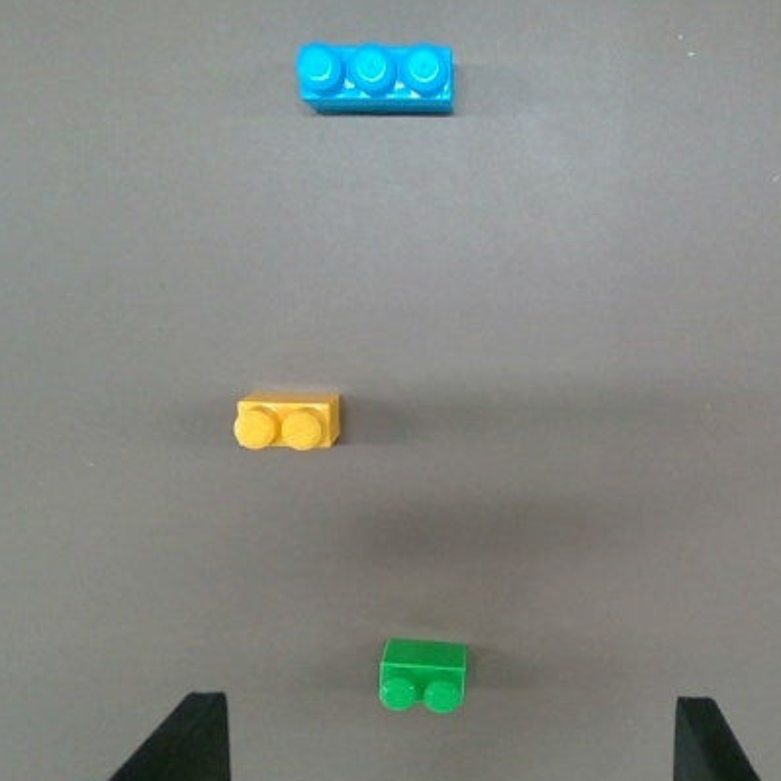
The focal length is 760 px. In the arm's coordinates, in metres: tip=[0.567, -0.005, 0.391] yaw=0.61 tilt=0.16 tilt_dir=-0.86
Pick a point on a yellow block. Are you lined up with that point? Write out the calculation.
Yellow block: pixel (273, 419)
Going straight down, the gripper lands at: (479, 376)
Gap right in the picture ≈ -0.136 m
Gap up in the picture ≈ -0.016 m
Picture right, in the arm's axes = (cos(yaw), sin(yaw)) = (cos(0.61), sin(0.61)) = (0.820, 0.573)
Picture up, in the arm's axes = (-sin(yaw), cos(yaw)) = (-0.573, 0.820)
Move = gap right × picture right + gap up × picture up = -0.136 × (0.820, 0.573) + (-0.016) × (-0.573, 0.820) = (-0.102, -0.091) m
Goal = tip + move = (0.567, -0.005) + (-0.102, -0.091) = (0.465, -0.096) m
Distance to move = √((-0.102)² + (-0.091)²) = 0.137 m
Lined up (within 0.02 m)? 0.137 ≥ 0.02, so no
